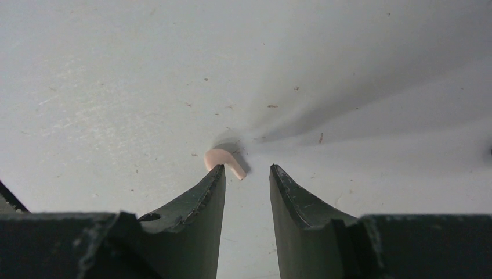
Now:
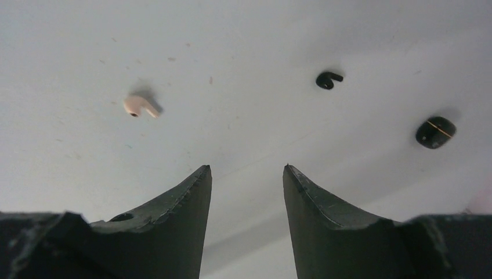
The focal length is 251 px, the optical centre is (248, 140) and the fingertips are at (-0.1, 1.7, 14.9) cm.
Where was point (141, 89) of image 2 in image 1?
[227, 141]
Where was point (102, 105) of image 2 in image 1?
[182, 156]
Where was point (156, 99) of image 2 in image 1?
[244, 156]
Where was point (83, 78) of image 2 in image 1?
[164, 122]
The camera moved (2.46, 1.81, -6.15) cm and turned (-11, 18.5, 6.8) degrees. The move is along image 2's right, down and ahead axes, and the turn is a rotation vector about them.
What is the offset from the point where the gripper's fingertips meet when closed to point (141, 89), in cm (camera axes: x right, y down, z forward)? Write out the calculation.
Same point in image 1: (227, 141)
Lens distortion: small
Without the rotation = (227, 141) rotated by (11, -18.5, -6.8) degrees = (136, 98)
Disparity in y = 98 − 89 = 9 px, too small to triangulate
Depth by eye ≈ 20.9 cm
Right of the camera = (x − centre x) × depth ÷ focal length = (141 − 248) × 20.9 ÷ 251 = -8.9 cm
Down from the camera = (y − centre y) × depth ÷ focal length = (89 − 140) × 20.9 ÷ 251 = -4.2 cm
From the fingertips = (right, down, depth) − fingertips = (-8.9, -4.2, 20.9) − (-0.1, 1.7, 14.9) = (-8.8, -5.9, 6.0) cm
Is that point where the fingertips would close? no
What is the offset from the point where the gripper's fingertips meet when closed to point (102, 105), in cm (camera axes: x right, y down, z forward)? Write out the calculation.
Same point in image 1: (182, 156)
Lens distortion: small, but the parallax is too slight for a reliable depth
Depth by eye ≈ 20.8 cm
Right of the camera = (x − centre x) × depth ÷ focal length = (102 − 248) × 20.8 ÷ 251 = -12.1 cm
Down from the camera = (y − centre y) × depth ÷ focal length = (105 − 140) × 20.8 ÷ 251 = -2.9 cm
From the fingertips = (right, down, depth) − fingertips = (-12.1, -2.9, 20.8) − (-0.1, 1.7, 14.9) = (-12.0, -4.6, 5.9) cm
Is that point where the fingertips would close? no
